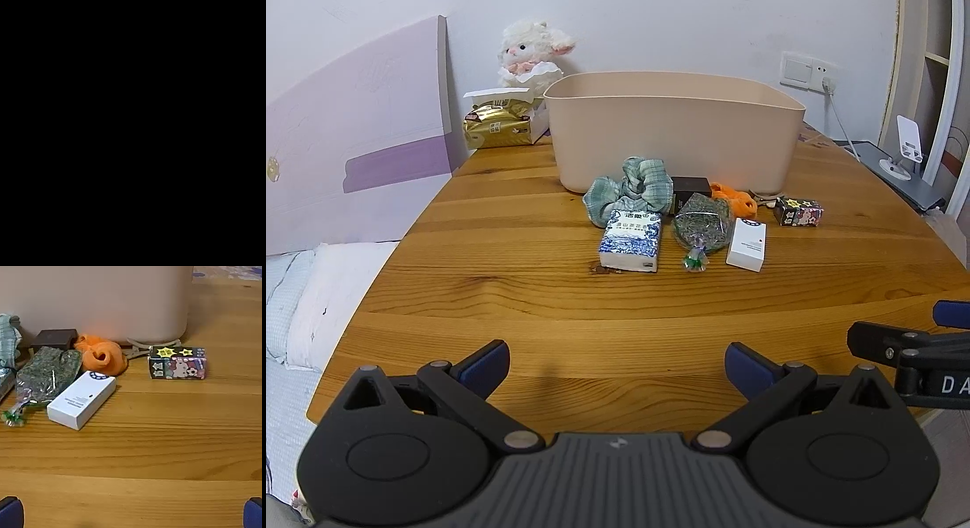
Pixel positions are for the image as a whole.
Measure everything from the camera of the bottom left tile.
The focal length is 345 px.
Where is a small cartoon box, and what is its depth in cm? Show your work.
Pixel: (177, 363)
Endpoints: (147, 361), (206, 362)
Span in pixels = √((206 − 147)² + (362 − 361)²) = 59 px
Physical span ≈ 5.4 cm
Depth = focal length × physical span ÷ span in pixels = 345 × 5.4 ÷ 59 = 31.6 cm
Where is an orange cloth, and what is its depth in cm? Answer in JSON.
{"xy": [101, 355], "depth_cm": 31.8}
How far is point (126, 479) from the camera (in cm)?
23.5
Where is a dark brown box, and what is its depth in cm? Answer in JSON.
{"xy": [54, 339], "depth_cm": 33.0}
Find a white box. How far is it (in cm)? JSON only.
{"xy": [82, 399], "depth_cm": 28.0}
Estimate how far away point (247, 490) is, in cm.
22.1
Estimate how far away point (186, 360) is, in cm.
30.4
